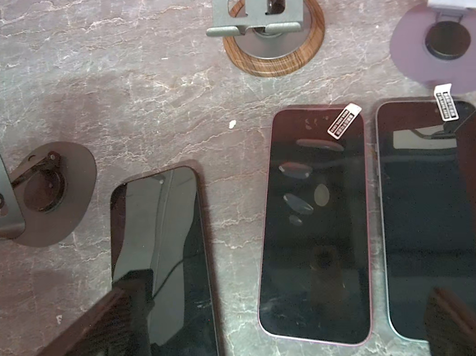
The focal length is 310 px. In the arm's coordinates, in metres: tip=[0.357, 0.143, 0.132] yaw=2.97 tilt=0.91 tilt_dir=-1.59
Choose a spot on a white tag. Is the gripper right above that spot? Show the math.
White tag: pixel (348, 114)
Where the gripper would land: (303, 295)
Gap right in the image ≈ 0.041 m
Gap up in the image ≈ 0.115 m
Image right, in the arm's axes = (cos(yaw), sin(yaw)) = (cos(2.97), sin(2.97)) = (-0.985, 0.171)
Image up, in the arm's axes = (-sin(yaw), cos(yaw)) = (-0.171, -0.985)
Move = gap right · image right + gap up · image up = 0.041 · (-0.985, 0.171) + 0.115 · (-0.171, -0.985) = (-0.060, -0.106) m
Goal = tip + move = (0.357, 0.143) + (-0.060, -0.106) = (0.297, 0.037) m
Distance to move = √((-0.060)² + (-0.106)²) = 0.122 m
Lined up (within 0.02 m)? 0.122 ≥ 0.02, so no
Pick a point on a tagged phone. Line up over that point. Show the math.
Tagged phone: pixel (442, 237)
Where the gripper would land: (303, 295)
Gap right in the image ≈ 0.090 m
Gap up in the image ≈ 0.030 m
Image right, in the arm's axes = (cos(yaw), sin(yaw)) = (cos(2.97), sin(2.97)) = (-0.985, 0.171)
Image up, in the arm's axes = (-sin(yaw), cos(yaw)) = (-0.171, -0.985)
Move = gap right · image right + gap up · image up = 0.090 · (-0.985, 0.171) + 0.030 · (-0.171, -0.985) = (-0.094, -0.014) m
Goal = tip + move = (0.357, 0.143) + (-0.094, -0.014) = (0.263, 0.129) m
Distance to move = √((-0.094)² + (-0.014)²) = 0.095 m
Lined up to begin with (within 0.02 m)? 0.095 ≥ 0.02, so no
